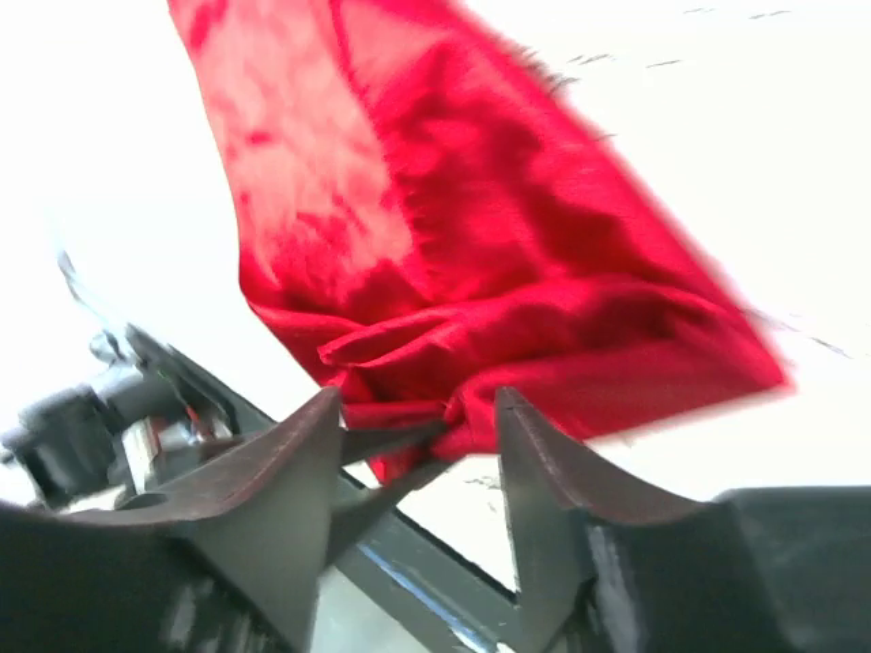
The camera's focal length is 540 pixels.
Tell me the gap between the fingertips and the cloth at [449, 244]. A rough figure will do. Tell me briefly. About 79 mm straight-line.
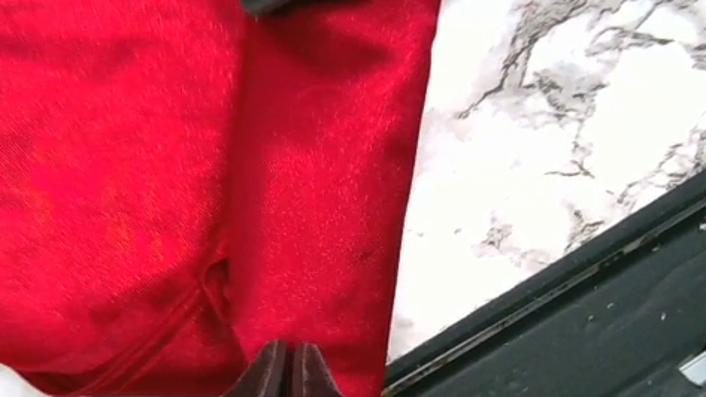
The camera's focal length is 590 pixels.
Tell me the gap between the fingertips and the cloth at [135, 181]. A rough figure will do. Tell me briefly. About 70 mm straight-line.
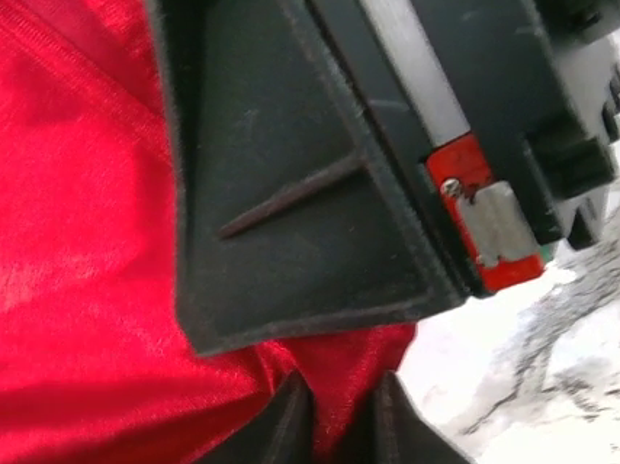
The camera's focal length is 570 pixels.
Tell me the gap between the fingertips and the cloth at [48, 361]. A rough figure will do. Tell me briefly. About 75 mm straight-line.
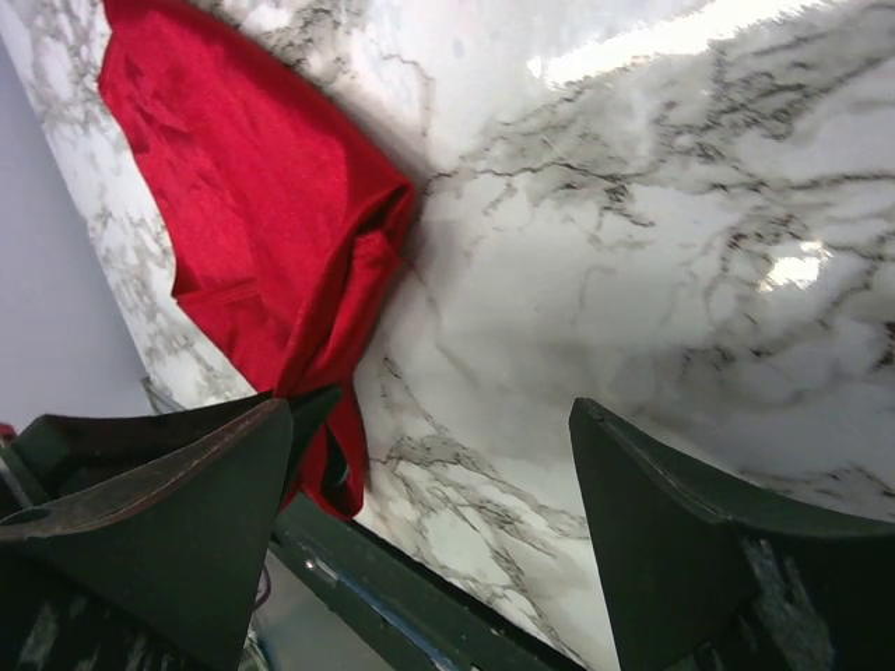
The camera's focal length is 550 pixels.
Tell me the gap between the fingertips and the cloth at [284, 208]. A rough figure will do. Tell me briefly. About 144 mm straight-line.
